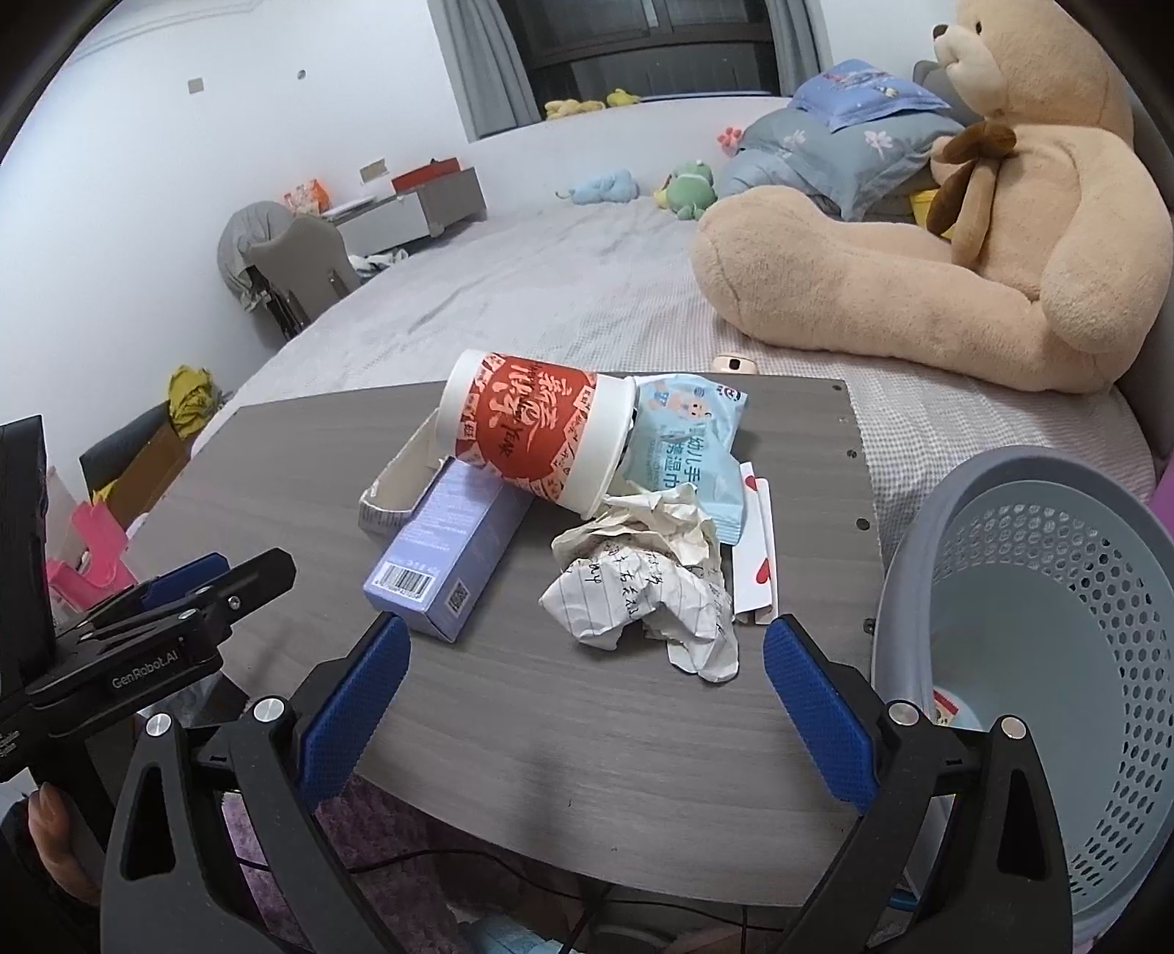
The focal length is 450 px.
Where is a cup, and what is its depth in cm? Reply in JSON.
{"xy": [548, 428], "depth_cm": 18.6}
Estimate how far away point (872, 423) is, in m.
0.40
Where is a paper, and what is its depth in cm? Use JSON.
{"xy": [646, 561], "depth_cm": 17.2}
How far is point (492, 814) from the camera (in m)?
0.14
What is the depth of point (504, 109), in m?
1.38
